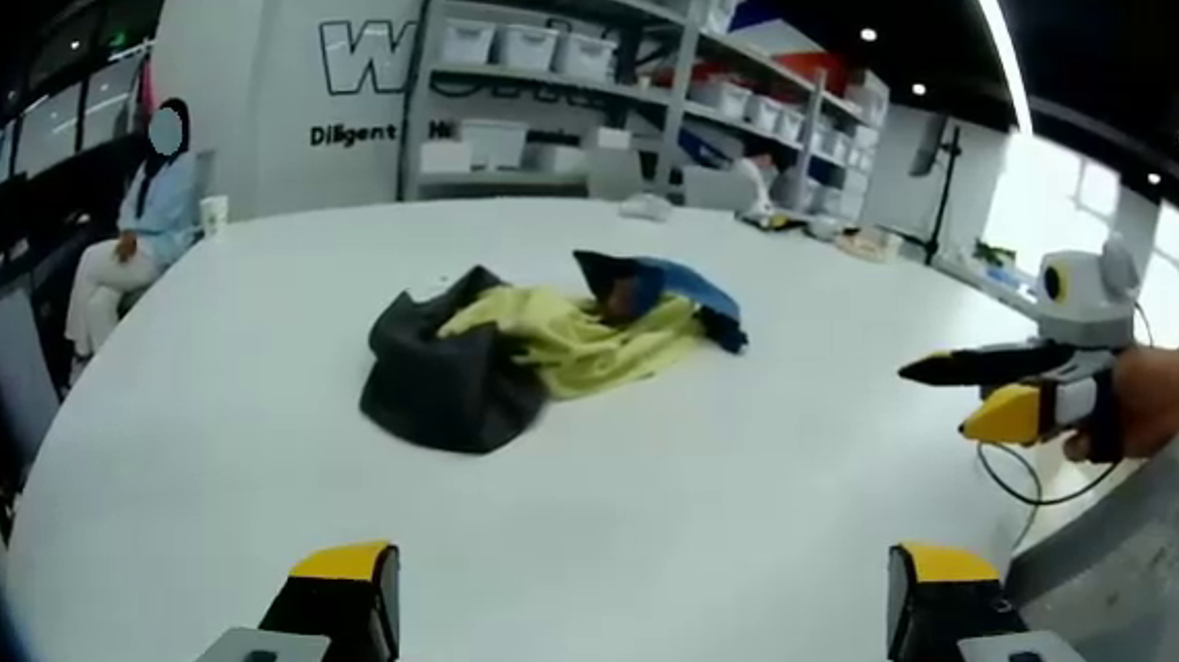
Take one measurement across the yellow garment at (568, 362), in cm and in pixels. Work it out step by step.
Physical span ≈ 7.7 cm
Opposite edges: (566, 398), (572, 301)
Apparent span = sqrt((572 - 566)^2 + (398 - 301)^2) = 97 px
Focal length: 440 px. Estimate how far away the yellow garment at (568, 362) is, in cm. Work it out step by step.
Depth = focal length * physical span / apparent span = 440 * 7.7 / 97 = 34.9 cm
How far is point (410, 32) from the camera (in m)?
1.752
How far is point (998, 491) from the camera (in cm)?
28.2
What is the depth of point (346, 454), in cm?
22.0
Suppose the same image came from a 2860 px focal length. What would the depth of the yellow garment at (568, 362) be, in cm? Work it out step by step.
Depth = focal length * physical span / apparent span = 2860 * 7.7 / 97 = 227.0 cm
